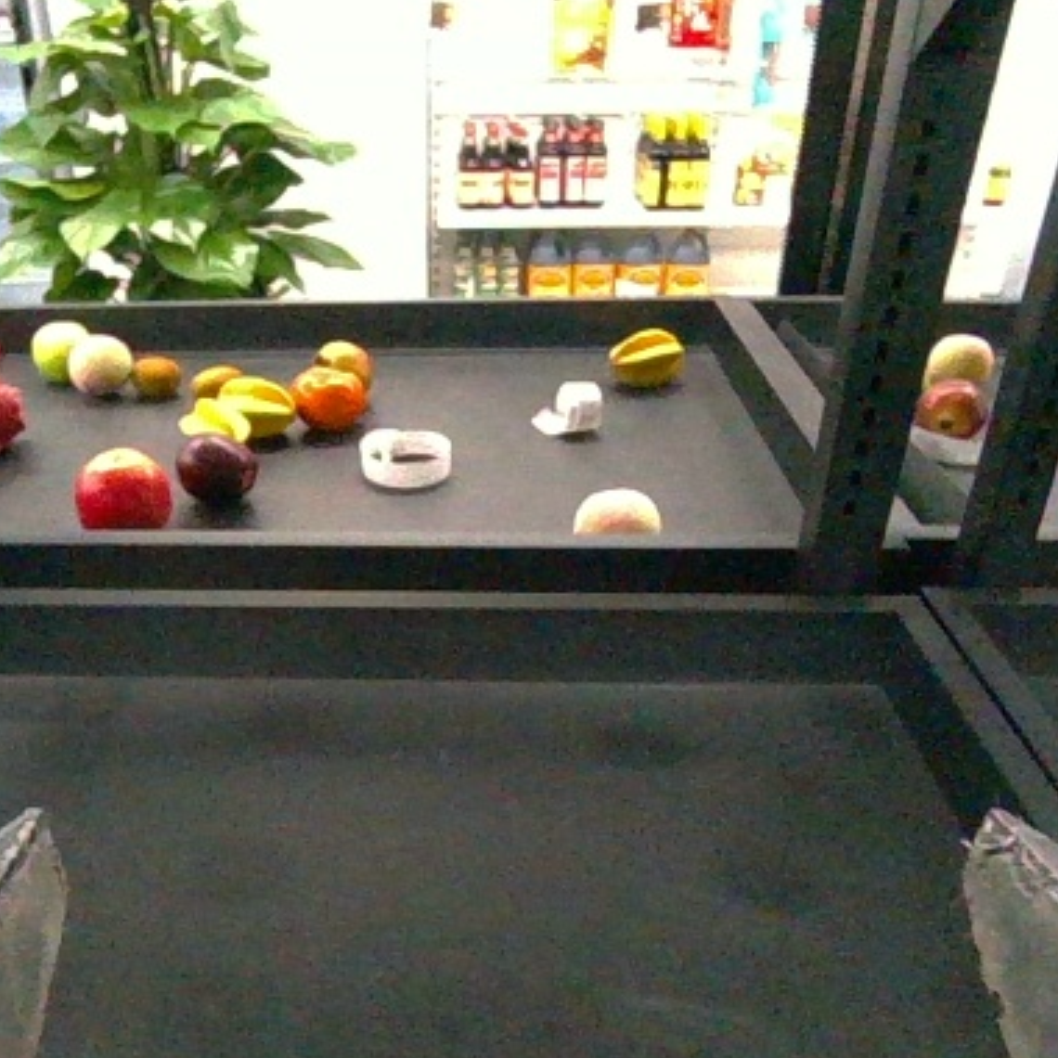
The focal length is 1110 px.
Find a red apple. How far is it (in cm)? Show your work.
Location: (123, 485)
Edges: (76, 488), (171, 488)
Span in pixels = 171 − 76 = 95 px
Physical span ≈ 9.1 cm
Distance from the camera = focal length × physical span / span in pixels = 1110 × 9.1 / 95 = 106.3 cm
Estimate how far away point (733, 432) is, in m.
1.313
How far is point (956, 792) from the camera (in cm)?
73.9
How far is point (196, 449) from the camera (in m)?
1.158
